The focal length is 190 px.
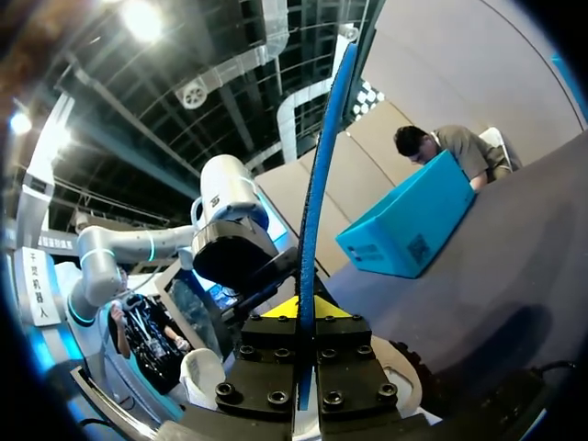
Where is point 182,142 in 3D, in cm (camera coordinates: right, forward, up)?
(-293.2, 355.3, 195.4)

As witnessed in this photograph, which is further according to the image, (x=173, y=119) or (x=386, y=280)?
(x=173, y=119)

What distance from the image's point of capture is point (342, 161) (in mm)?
2357

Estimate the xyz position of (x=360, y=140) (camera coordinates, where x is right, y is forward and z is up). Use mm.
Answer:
(729, 2391, 1173)

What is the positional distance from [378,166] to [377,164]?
0.035 metres

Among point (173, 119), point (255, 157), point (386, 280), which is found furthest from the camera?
point (255, 157)

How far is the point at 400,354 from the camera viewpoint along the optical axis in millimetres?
94

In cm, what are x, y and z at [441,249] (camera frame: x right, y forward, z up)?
(26.9, 31.9, -4.7)

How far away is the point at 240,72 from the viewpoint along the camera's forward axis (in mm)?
2484

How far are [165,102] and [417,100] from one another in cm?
413.4

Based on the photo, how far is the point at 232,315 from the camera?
0.197 m

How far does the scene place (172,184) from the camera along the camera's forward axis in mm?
4214

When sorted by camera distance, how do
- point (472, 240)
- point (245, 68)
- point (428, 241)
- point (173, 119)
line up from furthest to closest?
point (173, 119) → point (245, 68) → point (428, 241) → point (472, 240)

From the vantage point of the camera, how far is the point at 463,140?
0.678m

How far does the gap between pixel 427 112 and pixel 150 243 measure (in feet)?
7.031

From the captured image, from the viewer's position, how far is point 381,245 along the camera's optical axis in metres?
0.364

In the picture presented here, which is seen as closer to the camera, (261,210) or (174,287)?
(261,210)

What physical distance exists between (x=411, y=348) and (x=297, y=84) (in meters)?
5.337

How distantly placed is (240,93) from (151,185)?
3.141 metres

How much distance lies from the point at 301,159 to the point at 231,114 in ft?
9.508

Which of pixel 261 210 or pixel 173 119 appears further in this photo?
pixel 173 119

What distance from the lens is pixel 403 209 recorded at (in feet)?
1.071

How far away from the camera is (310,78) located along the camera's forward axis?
3.963m
